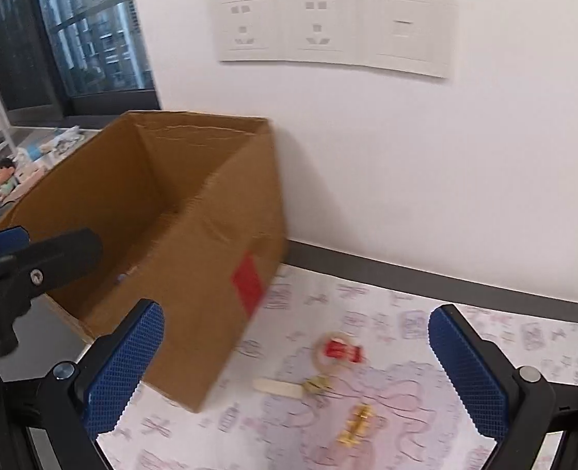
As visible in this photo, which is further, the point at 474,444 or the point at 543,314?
the point at 543,314

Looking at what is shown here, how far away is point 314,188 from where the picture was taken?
1.388ft

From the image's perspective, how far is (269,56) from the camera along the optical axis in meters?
0.305

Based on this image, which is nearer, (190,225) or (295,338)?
(190,225)

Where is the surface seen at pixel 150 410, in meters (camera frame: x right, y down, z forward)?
(-0.177, 0.228, 0.336)

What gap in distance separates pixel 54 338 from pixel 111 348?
49.7 centimetres

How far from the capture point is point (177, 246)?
0.795 ft

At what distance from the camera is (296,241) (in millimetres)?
517

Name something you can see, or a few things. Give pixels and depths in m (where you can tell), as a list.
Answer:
- brown cardboard box (191,217): 0.251 m
- gold clip (357,426): 0.307 m
- red-and-ring hair tie (343,350)
- patterned mat (397,444): 0.286 m
- pale flat stick (278,386): 0.351 m

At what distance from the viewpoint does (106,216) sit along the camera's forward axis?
460mm

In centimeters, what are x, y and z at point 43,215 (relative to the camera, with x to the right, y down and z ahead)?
(-34.4, -2.0, 34.7)

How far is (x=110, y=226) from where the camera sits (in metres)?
0.470

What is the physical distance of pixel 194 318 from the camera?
29.1 cm

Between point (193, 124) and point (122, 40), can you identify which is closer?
point (193, 124)

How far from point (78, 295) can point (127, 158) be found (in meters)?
0.241

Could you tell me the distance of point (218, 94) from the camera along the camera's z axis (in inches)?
14.63

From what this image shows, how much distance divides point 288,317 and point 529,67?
411 millimetres

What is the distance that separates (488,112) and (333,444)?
388mm
